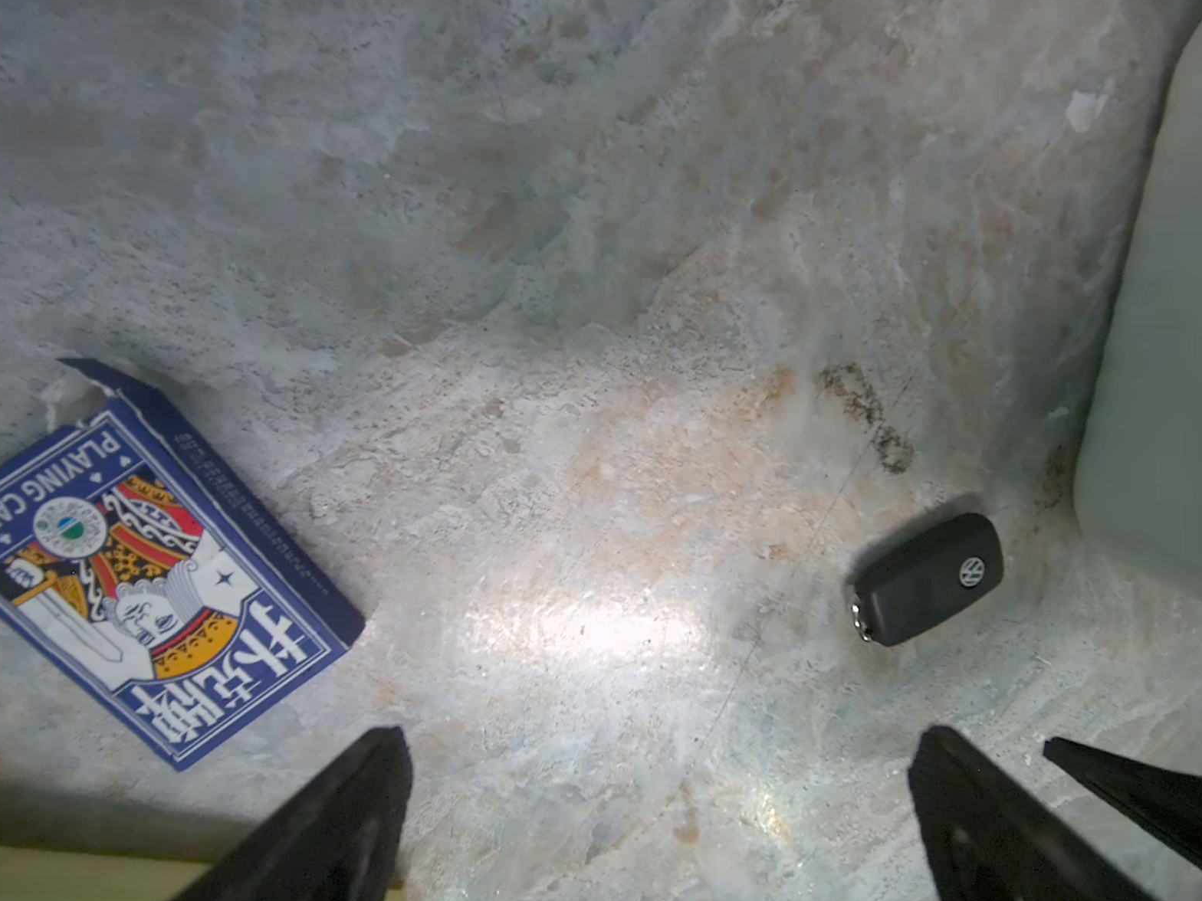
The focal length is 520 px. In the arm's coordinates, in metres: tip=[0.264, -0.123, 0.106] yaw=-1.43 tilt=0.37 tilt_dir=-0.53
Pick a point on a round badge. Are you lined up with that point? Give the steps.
Round badge: pixel (69, 521)
Going straight down, the gripper lands at: (593, 553)
Error right in the picture ~ -0.137 m
Error up in the picture ~ 0.029 m
Picture right, in the arm's axes = (cos(yaw), sin(yaw)) = (cos(-1.43), sin(-1.43)) = (0.140, -0.990)
Picture up, in the arm's axes = (-sin(yaw), cos(yaw)) = (0.990, 0.140)
Move = error right * picture right + error up * picture up = -0.137 * (0.140, -0.990) + 0.029 * (0.990, 0.140) = (0.010, 0.140) m
Goal = tip + move = (0.264, -0.123) + (0.010, 0.140) = (0.274, 0.017) m
Length of the move = sqrt(0.010**2 + 0.140**2) = 0.140 m
Lined up (within 0.02 m)? 0.140 >= 0.02, so no
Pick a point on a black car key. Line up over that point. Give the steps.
Black car key: pixel (943, 569)
Going straight down, the gripper lands at: (593, 553)
Error right in the picture ~ 0.139 m
Error up in the picture ~ -0.013 m
Picture right, in the arm's axes = (cos(yaw), sin(yaw)) = (cos(-1.43), sin(-1.43)) = (0.140, -0.990)
Picture up, in the arm's axes = (-sin(yaw), cos(yaw)) = (0.990, 0.140)
Move = error right * picture right + error up * picture up = 0.139 * (0.140, -0.990) + (-0.013) * (0.990, 0.140) = (0.007, -0.139) m
Goal = tip + move = (0.264, -0.123) + (0.007, -0.139) = (0.271, -0.262) m
Length of the move = sqrt(0.007**2 + (-0.139)**2) = 0.139 m
Lined up to begin with (within 0.02 m)? 0.139 >= 0.02, so no
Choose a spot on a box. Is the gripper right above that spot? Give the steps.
Box: pixel (110, 540)
Going straight down, the gripper lands at: (593, 553)
Error right in the picture ~ -0.130 m
Error up in the picture ~ 0.022 m
Picture right, in the arm's axes = (cos(yaw), sin(yaw)) = (cos(-1.43), sin(-1.43)) = (0.140, -0.990)
Picture up, in the arm's axes = (-sin(yaw), cos(yaw)) = (0.990, 0.140)
Move = error right * picture right + error up * picture up = -0.130 * (0.140, -0.990) + 0.022 * (0.990, 0.140) = (0.004, 0.132) m
Goal = tip + move = (0.264, -0.123) + (0.004, 0.132) = (0.268, 0.009) m
Length of the move = sqrt(0.004**2 + 0.132**2) = 0.132 m
Lined up (within 0.02 m)? 0.132 >= 0.02, so no
